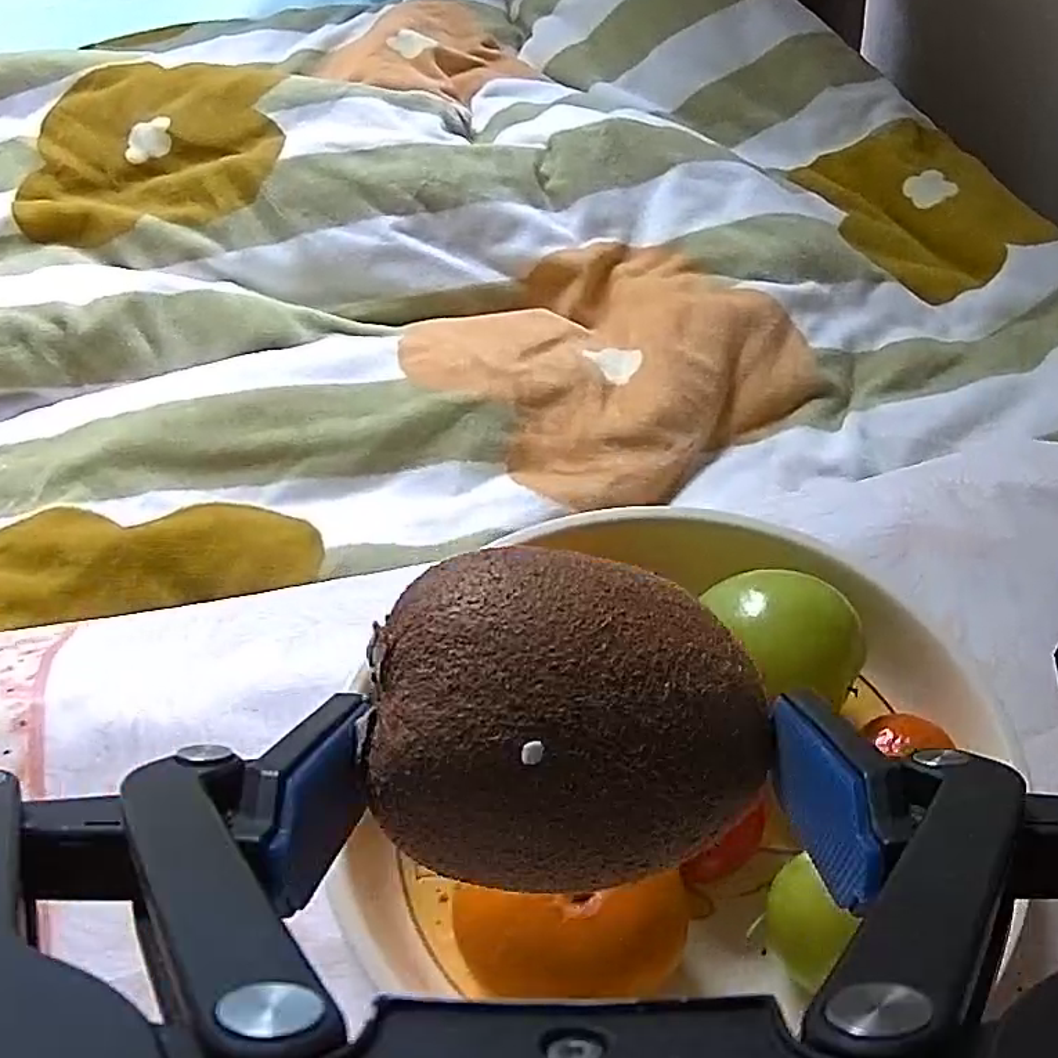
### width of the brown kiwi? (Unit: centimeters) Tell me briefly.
Close to 5.3 cm.

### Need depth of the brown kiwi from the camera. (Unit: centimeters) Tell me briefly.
Approximately 12.6 cm.

